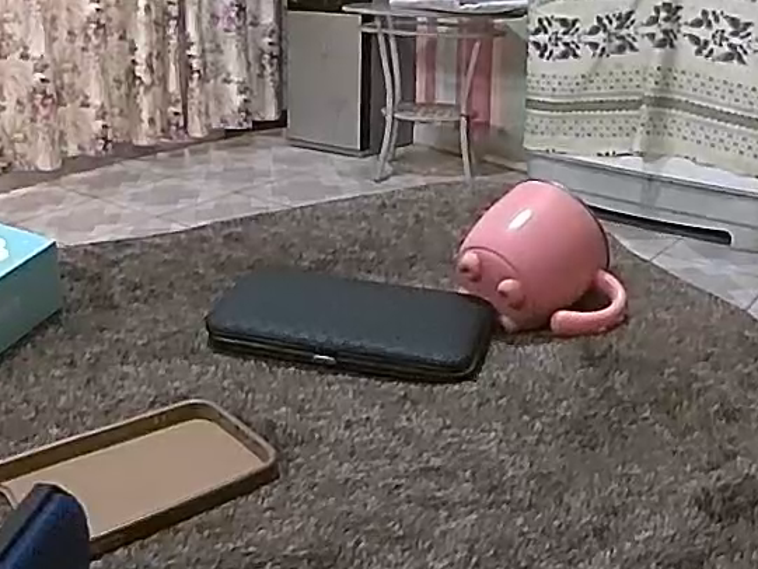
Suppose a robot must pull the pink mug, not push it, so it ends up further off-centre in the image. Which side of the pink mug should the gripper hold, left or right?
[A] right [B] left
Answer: [A] right
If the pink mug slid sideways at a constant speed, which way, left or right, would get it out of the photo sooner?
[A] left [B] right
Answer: [B] right
